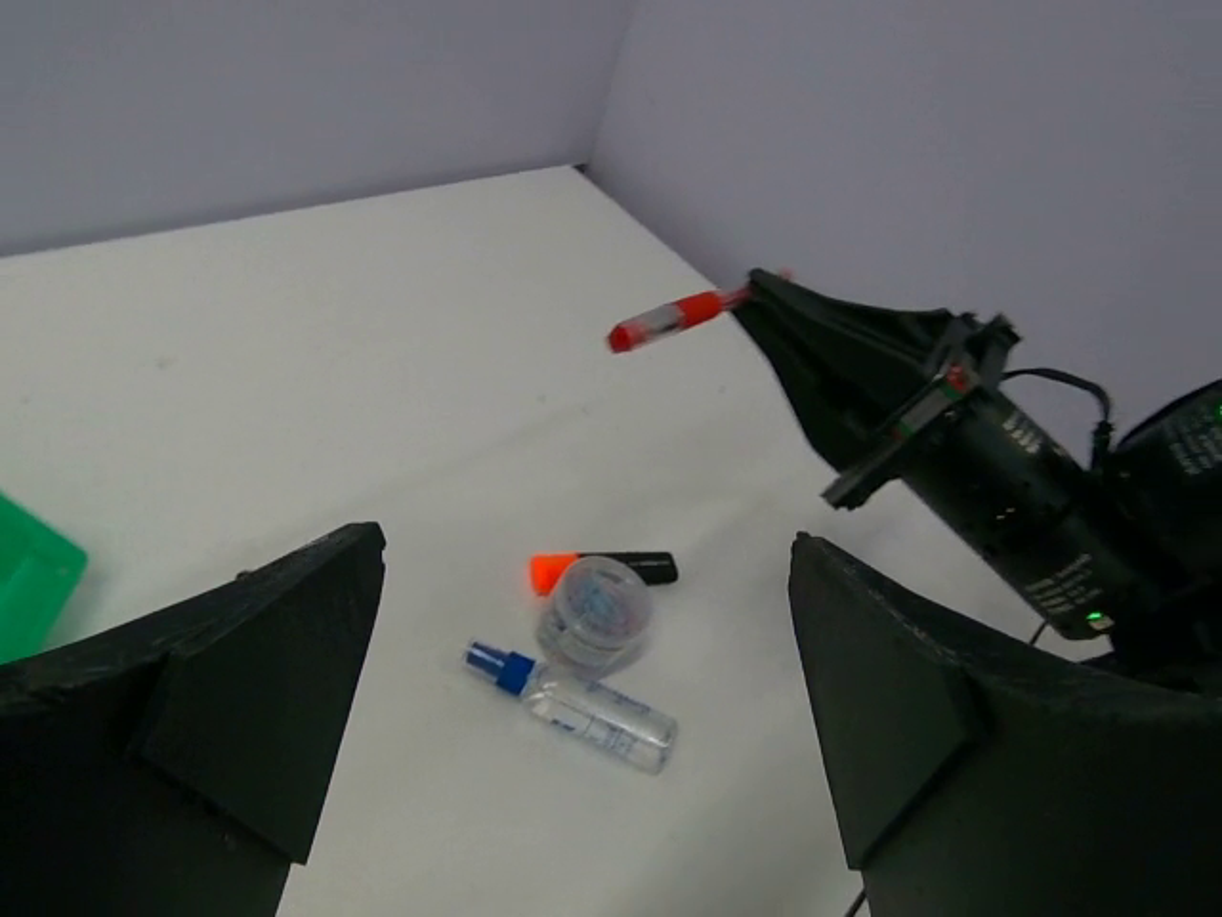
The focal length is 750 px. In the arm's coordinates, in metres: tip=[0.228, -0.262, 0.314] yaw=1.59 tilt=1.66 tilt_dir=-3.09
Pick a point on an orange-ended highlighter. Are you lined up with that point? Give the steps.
Orange-ended highlighter: at (655, 568)
Spot straight below the gripper: below the image
Error right in the image ≈ 0.128 m
Error up in the image ≈ 0.226 m
Image right, in the arm's axes = (cos(yaw), sin(yaw)) = (cos(1.59), sin(1.59)) = (-0.019, 1.000)
Image up, in the arm's axes = (-sin(yaw), cos(yaw)) = (-1.000, -0.019)
Move = error right · image right + error up · image up = 0.128 · (-0.019, 1.000) + 0.226 · (-1.000, -0.019) = (-0.228, 0.124) m
New position = tip + move = (0.228, -0.262) + (-0.228, 0.124) = (0.000, -0.138) m
Distance to move = √((-0.228)² + 0.124²) = 0.260 m
Lined up (within 0.02 m)? 0.260 ≥ 0.02, so no
